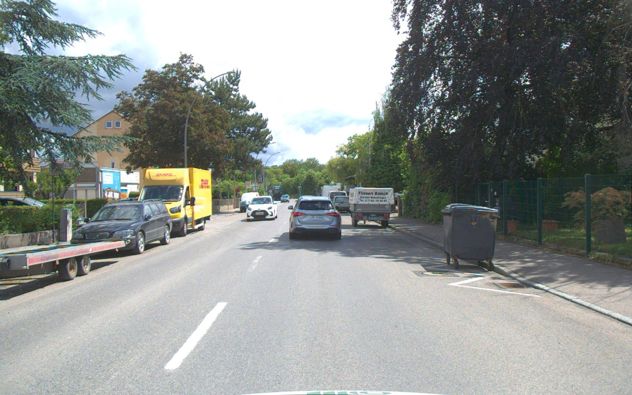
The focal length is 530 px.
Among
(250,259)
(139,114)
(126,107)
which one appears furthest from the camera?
(126,107)

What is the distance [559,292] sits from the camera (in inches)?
336

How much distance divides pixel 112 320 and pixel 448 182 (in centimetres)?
1587

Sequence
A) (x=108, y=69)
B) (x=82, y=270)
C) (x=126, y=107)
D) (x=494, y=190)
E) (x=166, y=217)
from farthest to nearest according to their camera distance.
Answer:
(x=126, y=107), (x=494, y=190), (x=166, y=217), (x=108, y=69), (x=82, y=270)

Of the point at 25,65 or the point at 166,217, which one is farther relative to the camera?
the point at 166,217

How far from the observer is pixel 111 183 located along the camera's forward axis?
5282 cm

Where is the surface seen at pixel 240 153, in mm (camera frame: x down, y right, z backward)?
(-3449, -7229, -47602)

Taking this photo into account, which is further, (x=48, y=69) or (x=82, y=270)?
(x=48, y=69)

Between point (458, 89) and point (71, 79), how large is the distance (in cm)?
1220

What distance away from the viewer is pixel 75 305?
306 inches

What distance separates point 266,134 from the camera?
50009mm

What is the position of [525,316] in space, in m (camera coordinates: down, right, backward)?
(1.50, 2.64, -6.88)

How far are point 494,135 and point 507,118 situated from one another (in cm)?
354

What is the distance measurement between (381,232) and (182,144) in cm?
2405

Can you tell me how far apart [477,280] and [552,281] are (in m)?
1.27

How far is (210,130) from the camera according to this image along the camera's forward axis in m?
44.3

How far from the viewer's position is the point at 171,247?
661 inches

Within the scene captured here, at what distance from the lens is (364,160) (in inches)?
1724

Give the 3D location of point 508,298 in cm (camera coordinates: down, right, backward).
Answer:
(151, 287, -812)

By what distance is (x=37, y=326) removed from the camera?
658cm

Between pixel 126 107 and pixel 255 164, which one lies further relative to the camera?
pixel 255 164

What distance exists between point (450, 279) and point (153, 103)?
39957 mm

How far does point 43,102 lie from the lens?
46.6 feet
